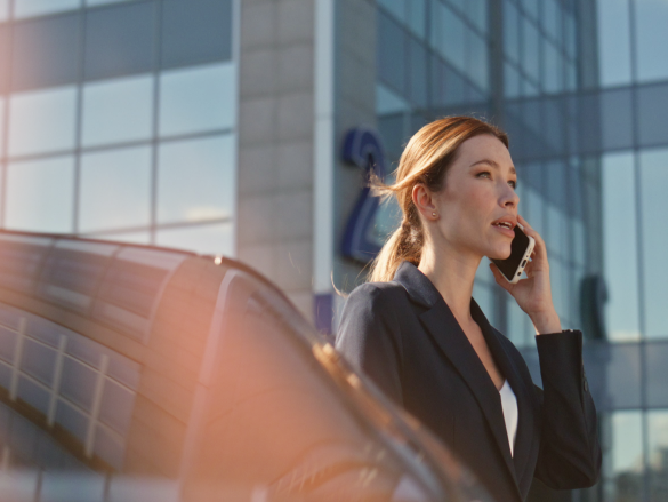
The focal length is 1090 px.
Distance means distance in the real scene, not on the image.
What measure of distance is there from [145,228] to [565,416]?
13197 mm

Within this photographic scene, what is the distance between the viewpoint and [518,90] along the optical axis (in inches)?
747

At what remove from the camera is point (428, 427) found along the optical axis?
2205mm

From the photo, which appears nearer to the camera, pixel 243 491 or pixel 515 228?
pixel 243 491

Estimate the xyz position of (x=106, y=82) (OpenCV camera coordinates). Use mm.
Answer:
(-3248, -2405, 15779)

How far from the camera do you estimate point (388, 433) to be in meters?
1.20

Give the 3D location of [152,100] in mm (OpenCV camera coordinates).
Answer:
(-2537, -2112, 15393)

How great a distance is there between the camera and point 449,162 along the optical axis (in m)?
2.45

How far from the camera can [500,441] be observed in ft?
7.29

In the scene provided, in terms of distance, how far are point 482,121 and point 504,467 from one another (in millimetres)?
826

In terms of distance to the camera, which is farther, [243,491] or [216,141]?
[216,141]

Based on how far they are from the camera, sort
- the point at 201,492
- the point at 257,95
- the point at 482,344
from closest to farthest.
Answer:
the point at 201,492 < the point at 482,344 < the point at 257,95

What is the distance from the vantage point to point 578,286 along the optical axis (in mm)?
18553

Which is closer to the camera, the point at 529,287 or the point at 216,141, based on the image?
the point at 529,287

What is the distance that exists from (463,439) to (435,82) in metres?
15.3

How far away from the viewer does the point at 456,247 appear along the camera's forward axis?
8.09 feet

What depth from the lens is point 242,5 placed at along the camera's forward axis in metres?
15.2

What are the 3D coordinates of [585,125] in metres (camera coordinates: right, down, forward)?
(4.32, -2.16, 18.49)

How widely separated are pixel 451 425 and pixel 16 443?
117cm

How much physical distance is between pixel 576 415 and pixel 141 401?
56.6 inches

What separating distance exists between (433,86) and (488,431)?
1515cm

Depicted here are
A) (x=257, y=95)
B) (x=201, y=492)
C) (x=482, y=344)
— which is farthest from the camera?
(x=257, y=95)

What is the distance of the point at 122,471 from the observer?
1128mm
